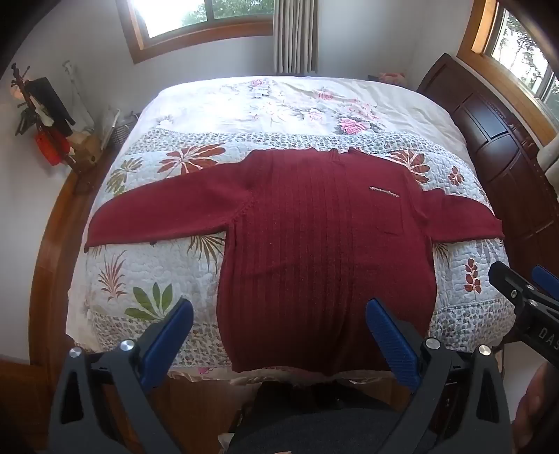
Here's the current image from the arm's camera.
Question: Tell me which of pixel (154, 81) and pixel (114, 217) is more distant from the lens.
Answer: I think pixel (154, 81).

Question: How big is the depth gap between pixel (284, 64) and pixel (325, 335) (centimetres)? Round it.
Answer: Estimated 100 centimetres.

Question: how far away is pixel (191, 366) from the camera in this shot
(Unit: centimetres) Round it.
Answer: Maybe 42 centimetres.

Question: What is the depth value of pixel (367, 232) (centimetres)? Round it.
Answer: Roughly 39 centimetres.

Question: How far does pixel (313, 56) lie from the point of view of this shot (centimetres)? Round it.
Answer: It's about 128 centimetres away.

